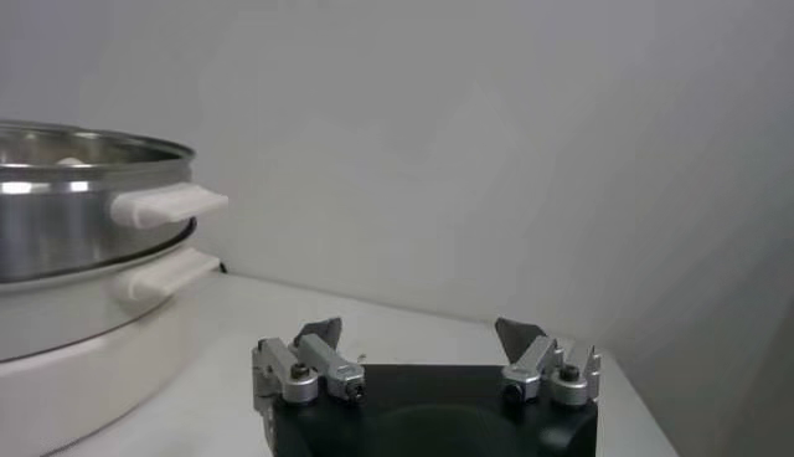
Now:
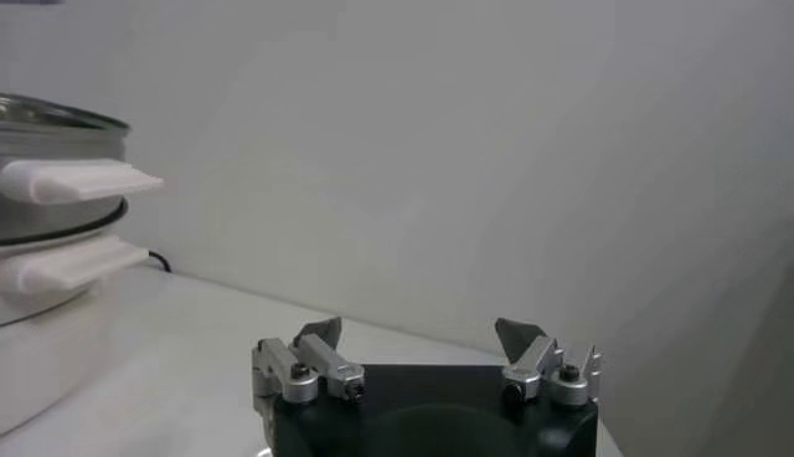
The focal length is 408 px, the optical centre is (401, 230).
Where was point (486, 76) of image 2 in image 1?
[509, 69]
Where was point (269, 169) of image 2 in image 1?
[310, 173]
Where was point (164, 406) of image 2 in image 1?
[242, 390]
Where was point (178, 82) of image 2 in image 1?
[222, 99]
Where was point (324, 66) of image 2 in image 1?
[354, 73]
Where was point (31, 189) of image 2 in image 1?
[135, 217]
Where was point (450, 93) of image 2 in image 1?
[475, 89]
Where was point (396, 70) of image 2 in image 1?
[422, 71]
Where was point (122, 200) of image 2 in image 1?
[192, 215]
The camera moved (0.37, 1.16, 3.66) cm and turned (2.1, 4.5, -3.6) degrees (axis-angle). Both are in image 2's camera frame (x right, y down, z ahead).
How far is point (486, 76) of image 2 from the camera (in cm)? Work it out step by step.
Same point in image 1: (509, 69)
Lens distortion: small
Without the rotation = (509, 69) rotated by (-2.1, -4.5, 3.6) degrees = (483, 95)
Parallax in y = 95 - 76 = 19 px
Pixels from centre = 95 - 230 = -135 px
Depth = (focal length * move down - pixels from centre * move ahead) / parallax = (408 * 1.16 - (-135) * 3.66) / 19 = (473.28 - (-494.1)) / 19 = 967.38 / 19 = 50.9 cm
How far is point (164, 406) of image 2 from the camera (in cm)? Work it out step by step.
Same point in image 1: (242, 390)
Lens distortion: small
Without the rotation = (242, 390) rotated by (-2.1, -4.5, 3.6) degrees = (190, 402)
Parallax in x = 190 - 164 = 26 px
Pixels from centre = 190 - 401 = -211 px
Depth = (focal length * move right - pixels from centre * move ahead) / parallax = (408 * 0.37 - (-211) * 3.66) / 26 = (150.96 - (-772.26)) / 26 = 923.22 / 26 = 35.5 cm
